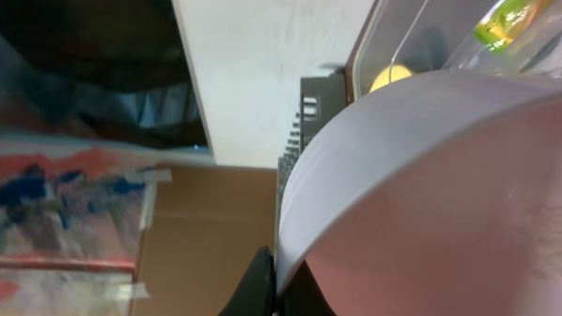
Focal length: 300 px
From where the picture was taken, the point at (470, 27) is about 25cm away.
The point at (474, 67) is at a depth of 26cm.
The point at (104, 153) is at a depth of 121cm.
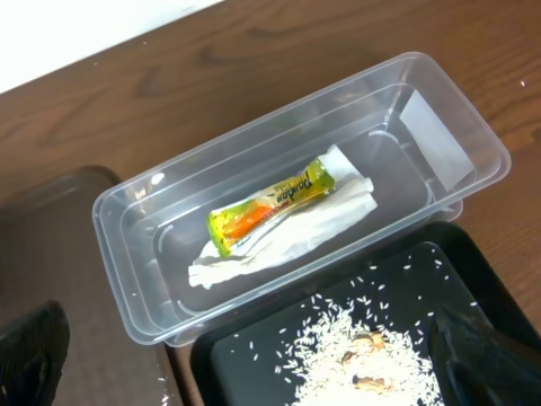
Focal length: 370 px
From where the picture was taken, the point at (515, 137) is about 41cm away.
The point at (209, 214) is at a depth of 35cm.
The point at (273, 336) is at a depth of 35cm.
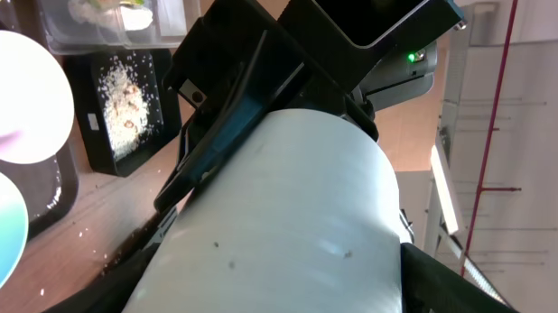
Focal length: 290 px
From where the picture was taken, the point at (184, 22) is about 61cm away.
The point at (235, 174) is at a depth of 9cm.
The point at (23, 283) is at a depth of 32cm.
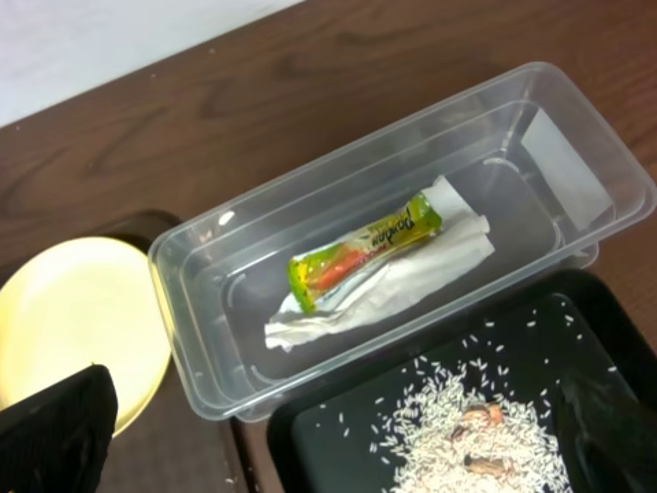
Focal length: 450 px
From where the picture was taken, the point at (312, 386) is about 34cm away.
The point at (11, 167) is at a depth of 48cm.
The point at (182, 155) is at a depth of 46cm.
